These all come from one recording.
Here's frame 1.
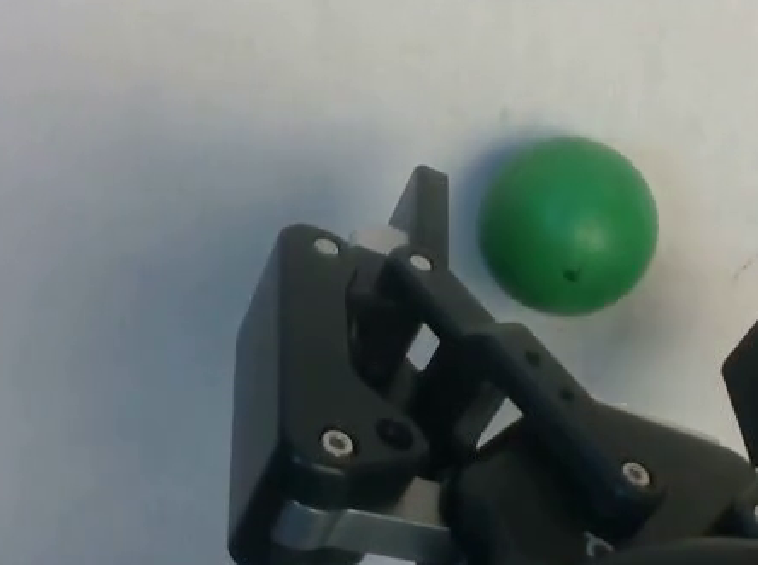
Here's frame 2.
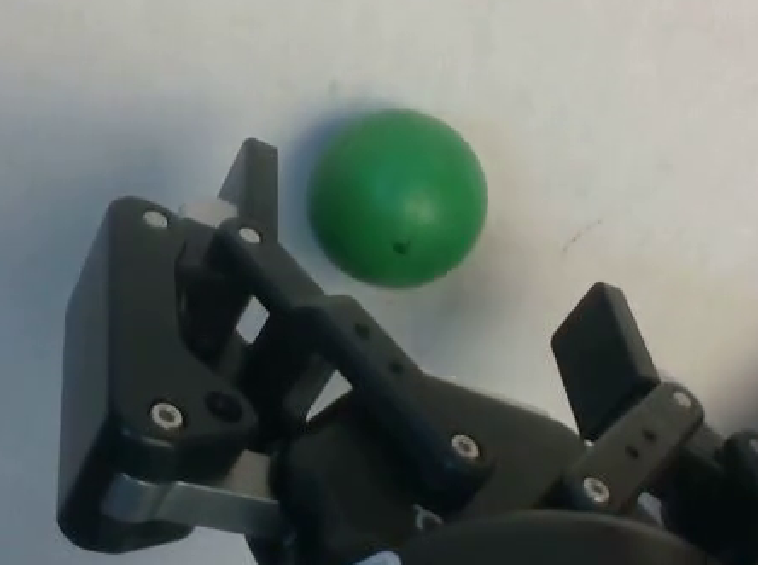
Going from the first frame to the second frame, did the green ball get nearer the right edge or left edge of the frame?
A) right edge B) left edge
B
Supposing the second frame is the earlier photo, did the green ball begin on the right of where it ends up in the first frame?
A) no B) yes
A
